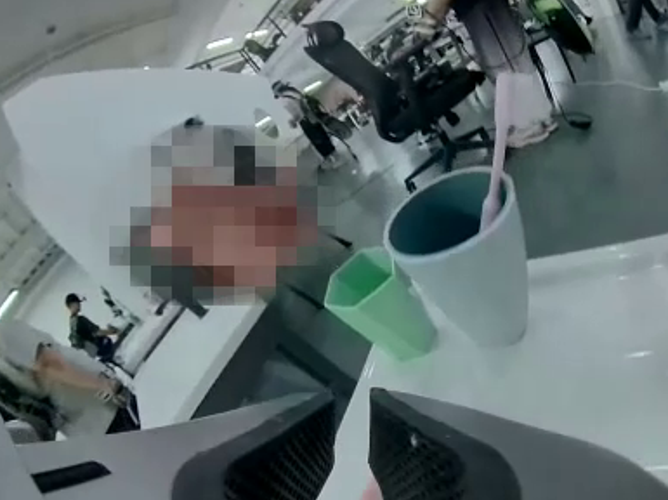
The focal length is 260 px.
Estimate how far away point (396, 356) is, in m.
0.23
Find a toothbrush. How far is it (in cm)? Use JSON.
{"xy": [502, 108], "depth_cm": 10.6}
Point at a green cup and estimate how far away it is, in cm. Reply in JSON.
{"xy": [375, 299], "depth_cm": 18.6}
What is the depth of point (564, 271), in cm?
18.7
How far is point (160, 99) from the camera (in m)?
2.65
